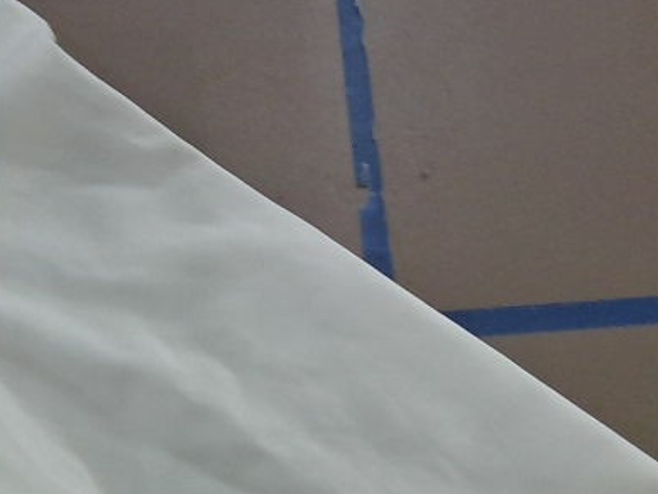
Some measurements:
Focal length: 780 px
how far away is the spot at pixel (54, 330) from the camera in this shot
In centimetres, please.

26.2

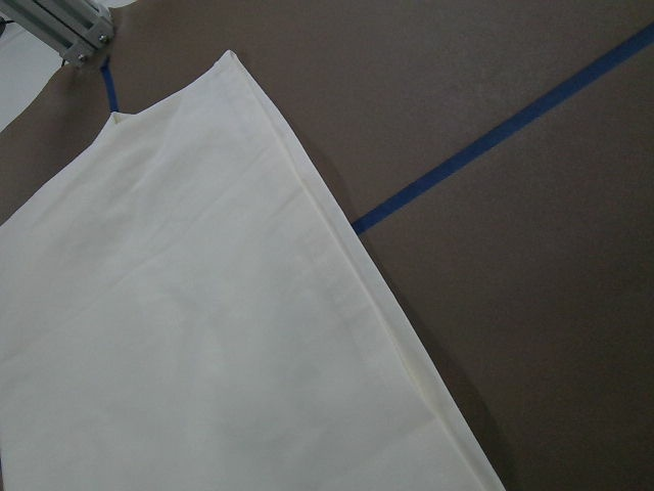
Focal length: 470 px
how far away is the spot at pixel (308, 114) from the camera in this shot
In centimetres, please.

34.9

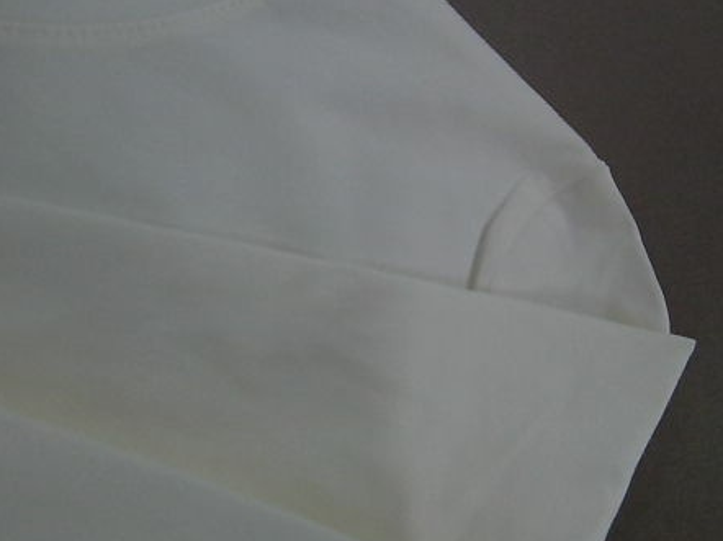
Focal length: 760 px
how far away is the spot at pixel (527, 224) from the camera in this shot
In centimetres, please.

23.6

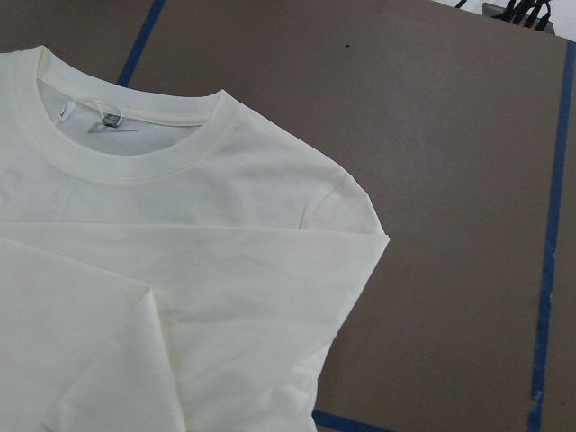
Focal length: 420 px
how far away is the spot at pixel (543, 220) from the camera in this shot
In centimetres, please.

36.3

